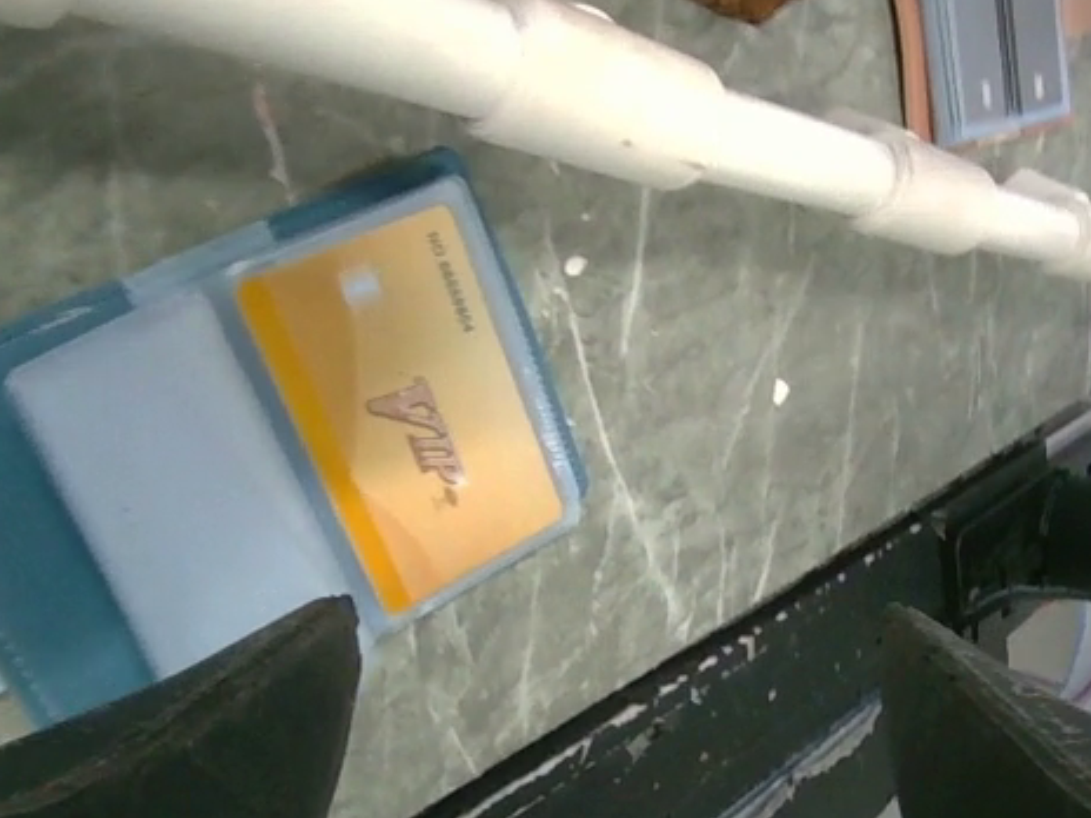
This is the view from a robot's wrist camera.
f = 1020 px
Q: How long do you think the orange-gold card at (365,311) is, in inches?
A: 3.3
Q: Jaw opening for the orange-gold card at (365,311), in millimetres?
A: 55
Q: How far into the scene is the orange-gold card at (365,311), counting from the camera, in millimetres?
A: 232
